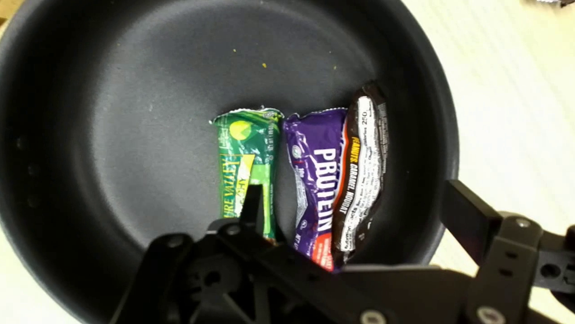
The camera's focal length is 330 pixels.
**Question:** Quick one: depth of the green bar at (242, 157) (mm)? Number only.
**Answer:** 220

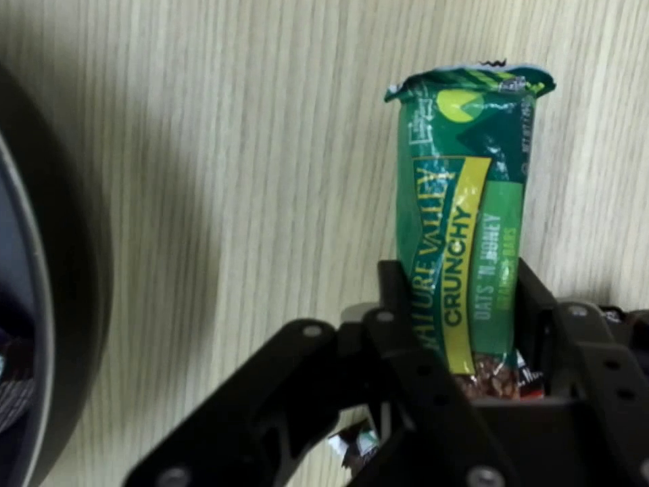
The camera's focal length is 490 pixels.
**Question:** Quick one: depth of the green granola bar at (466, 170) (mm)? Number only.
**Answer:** 138

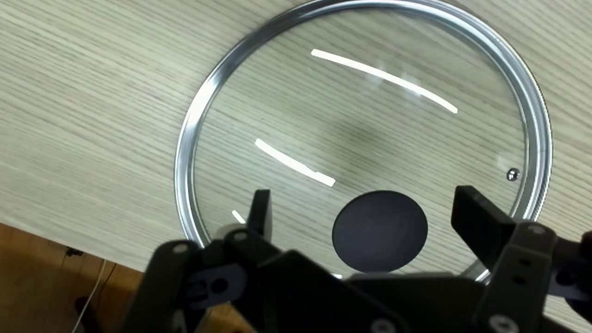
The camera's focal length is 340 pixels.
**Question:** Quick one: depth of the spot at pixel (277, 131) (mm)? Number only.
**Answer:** 248

